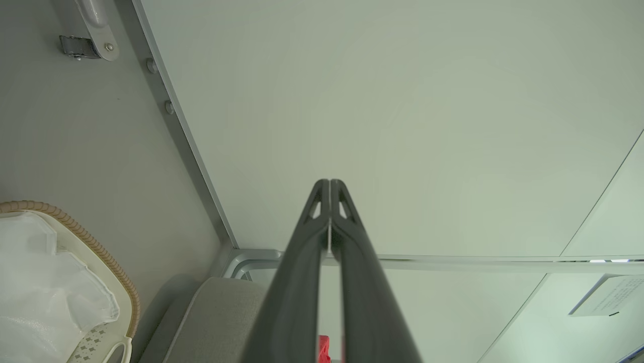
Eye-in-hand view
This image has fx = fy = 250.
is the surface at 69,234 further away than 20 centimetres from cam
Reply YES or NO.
YES.
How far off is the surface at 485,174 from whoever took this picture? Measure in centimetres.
61.1 centimetres.
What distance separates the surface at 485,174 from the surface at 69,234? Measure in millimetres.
812 millimetres.
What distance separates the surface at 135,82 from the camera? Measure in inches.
22.2 inches.
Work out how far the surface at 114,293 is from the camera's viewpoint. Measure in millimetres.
383 millimetres.
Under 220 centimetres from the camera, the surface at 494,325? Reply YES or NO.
YES.
